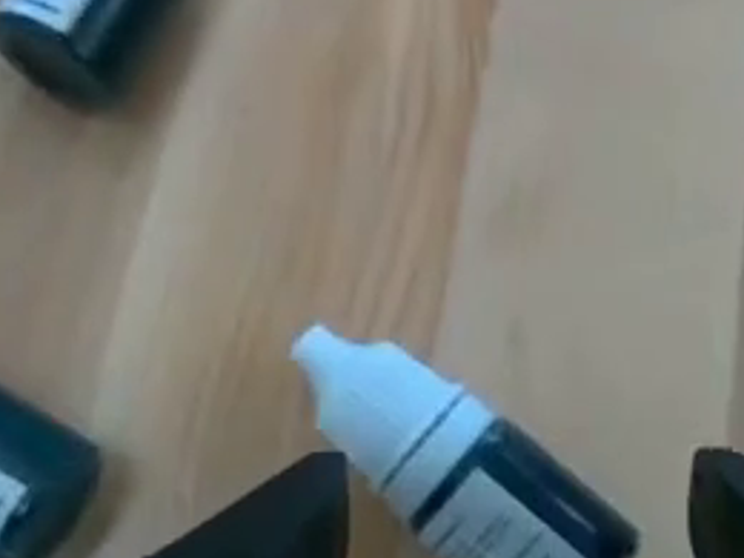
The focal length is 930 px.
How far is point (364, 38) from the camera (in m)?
0.143
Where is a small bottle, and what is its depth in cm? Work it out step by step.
Position in the image: (487, 499)
Opposite edges: (407, 521), (497, 417)
Size in pixels = √((497 - 407)² + (521 - 417)²) = 138 px
True size ≈ 1.6 cm
Distance = focal length × true size / size in pixels = 930 × 1.6 / 138 = 10.8 cm
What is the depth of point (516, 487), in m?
0.108
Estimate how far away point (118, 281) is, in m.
0.128
